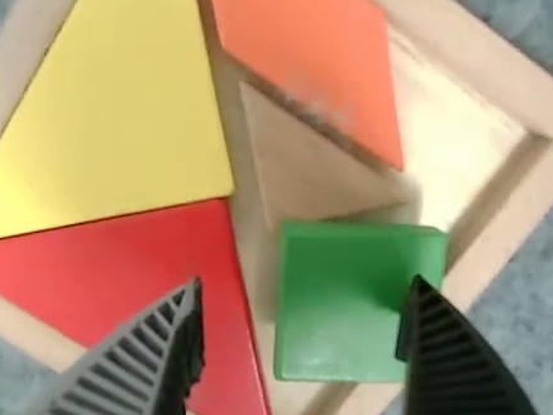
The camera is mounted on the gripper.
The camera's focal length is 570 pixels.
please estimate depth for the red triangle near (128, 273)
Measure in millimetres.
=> 126 millimetres
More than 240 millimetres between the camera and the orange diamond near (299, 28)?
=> no
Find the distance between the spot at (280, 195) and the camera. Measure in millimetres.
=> 123 millimetres
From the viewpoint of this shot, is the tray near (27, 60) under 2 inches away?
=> no
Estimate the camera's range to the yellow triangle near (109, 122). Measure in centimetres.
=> 11.5 centimetres
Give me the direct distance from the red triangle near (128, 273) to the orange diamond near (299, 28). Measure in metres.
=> 0.063 metres
